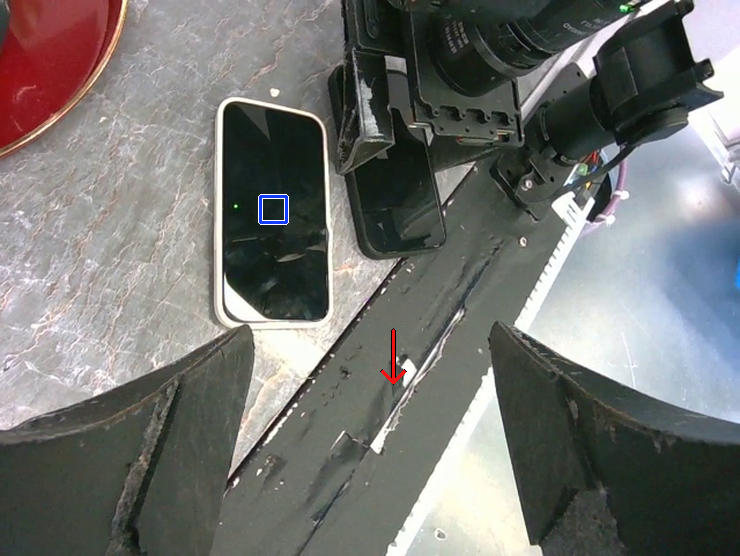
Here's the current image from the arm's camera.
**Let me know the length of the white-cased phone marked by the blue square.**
0.150 m.

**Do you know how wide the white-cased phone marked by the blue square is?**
0.076 m.

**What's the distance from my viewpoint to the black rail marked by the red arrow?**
0.325 m.

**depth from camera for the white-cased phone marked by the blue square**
0.294 m.

